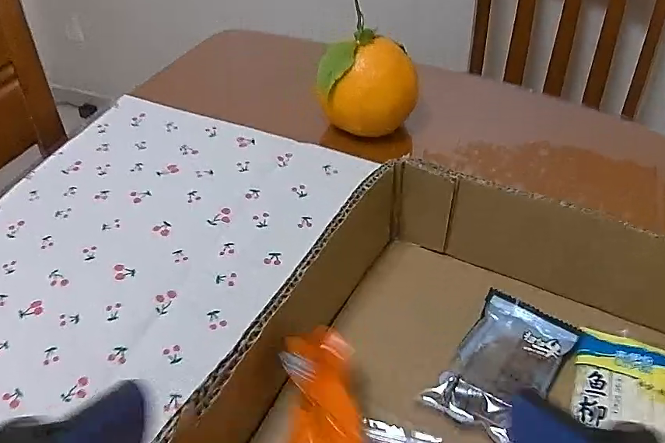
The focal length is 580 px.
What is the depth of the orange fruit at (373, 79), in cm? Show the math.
Physical size ~ 8.1 cm
Edges: (325, 51), (416, 104)
Apparent size = sqrt((416 - 325)**2 + (104 - 51)**2) = 105 px
Depth = focal length * physical size / apparent size = 580 * 8.1 / 105 = 44.7 cm
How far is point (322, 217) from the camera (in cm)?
38.8
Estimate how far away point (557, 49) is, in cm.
100.1
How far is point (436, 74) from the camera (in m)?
0.535
